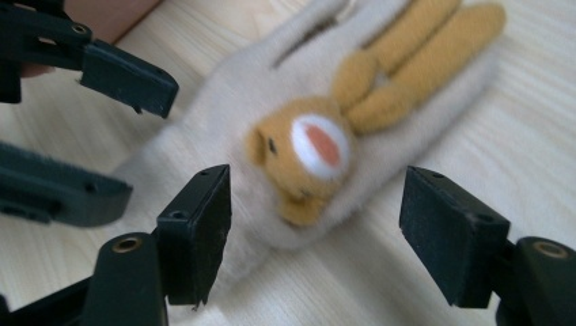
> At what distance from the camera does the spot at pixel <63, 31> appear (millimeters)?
119 mm.
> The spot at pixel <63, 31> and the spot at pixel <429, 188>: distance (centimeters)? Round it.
15 cm.
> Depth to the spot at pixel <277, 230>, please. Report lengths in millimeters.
122 mm.
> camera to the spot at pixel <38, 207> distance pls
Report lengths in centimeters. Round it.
9 cm.
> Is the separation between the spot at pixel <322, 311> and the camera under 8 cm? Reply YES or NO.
NO.
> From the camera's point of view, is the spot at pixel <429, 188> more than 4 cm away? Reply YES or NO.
YES.
